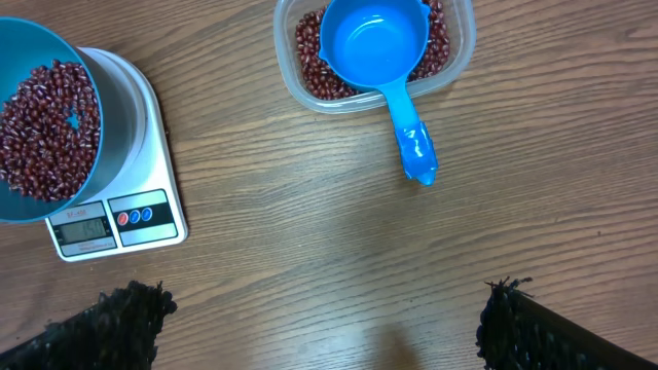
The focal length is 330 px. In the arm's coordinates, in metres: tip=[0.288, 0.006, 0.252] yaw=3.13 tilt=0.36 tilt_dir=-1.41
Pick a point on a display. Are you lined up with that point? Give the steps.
Display: pixel (85, 230)
Going straight down, the gripper lands at: (343, 199)
Offset right in the image ≈ -0.283 m
Offset up in the image ≈ -0.037 m
Image right, in the arm's axes = (cos(yaw), sin(yaw)) = (cos(3.13), sin(3.13)) = (-1.000, 0.012)
Image up, in the arm's axes = (-sin(yaw), cos(yaw)) = (-0.012, -1.000)
Move = offset right · image right + offset up · image up = -0.283 · (-1.000, 0.012) + (-0.037) · (-0.012, -1.000) = (0.283, 0.034) m
Target = tip + move = (0.288, 0.006) + (0.283, 0.034) = (0.571, 0.040) m
Length of the move = √(0.283² + 0.034²) = 0.285 m
Lined up (within 0.02 m)? 0.285 ≥ 0.02, so no
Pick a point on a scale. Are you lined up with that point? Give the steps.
Scale: pixel (129, 220)
Going straight down, the gripper lands at: (343, 199)
Offset right in the image ≈ -0.232 m
Offset up in the image ≈ -0.025 m
Image right, in the arm's axes = (cos(yaw), sin(yaw)) = (cos(3.13), sin(3.13)) = (-1.000, 0.012)
Image up, in the arm's axes = (-sin(yaw), cos(yaw)) = (-0.012, -1.000)
Move = offset right · image right + offset up · image up = -0.232 · (-1.000, 0.012) + (-0.025) · (-0.012, -1.000) = (0.232, 0.022) m
Target = tip + move = (0.288, 0.006) + (0.232, 0.022) = (0.520, 0.028) m
Length of the move = √(0.232² + 0.022²) = 0.233 m
Lined up (within 0.02 m)? 0.233 ≥ 0.02, so no
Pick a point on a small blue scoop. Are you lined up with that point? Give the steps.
Small blue scoop: pixel (373, 30)
Going straight down, the gripper lands at: (343, 199)
Offset right in the image ≈ 0.027 m
Offset up in the image ≈ 0.162 m
Image right, in the arm's axes = (cos(yaw), sin(yaw)) = (cos(3.13), sin(3.13)) = (-1.000, 0.012)
Image up, in the arm's axes = (-sin(yaw), cos(yaw)) = (-0.012, -1.000)
Move = offset right · image right + offset up · image up = 0.027 · (-1.000, 0.012) + 0.162 · (-0.012, -1.000) = (-0.029, -0.162) m
Target = tip + move = (0.288, 0.006) + (-0.029, -0.162) = (0.259, -0.156) m
Length of the move = √((-0.029)² + (-0.162)²) = 0.165 m
Lined up (within 0.02 m)? 0.165 ≥ 0.02, so no
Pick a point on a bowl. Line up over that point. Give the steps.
Bowl: pixel (460, 41)
Going straight down, the gripper lands at: (343, 199)
Offset right in the image ≈ 0.094 m
Offset up in the image ≈ 0.138 m
Image right, in the arm's axes = (cos(yaw), sin(yaw)) = (cos(3.13), sin(3.13)) = (-1.000, 0.012)
Image up, in the arm's axes = (-sin(yaw), cos(yaw)) = (-0.012, -1.000)
Move = offset right · image right + offset up · image up = 0.094 · (-1.000, 0.012) + 0.138 · (-0.012, -1.000) = (-0.096, -0.137) m
Target = tip + move = (0.288, 0.006) + (-0.096, -0.137) = (0.192, -0.131) m
Length of the move = √((-0.096)² + (-0.137)²) = 0.167 m
Lined up to begin with (within 0.02 m)? 0.167 ≥ 0.02, so no
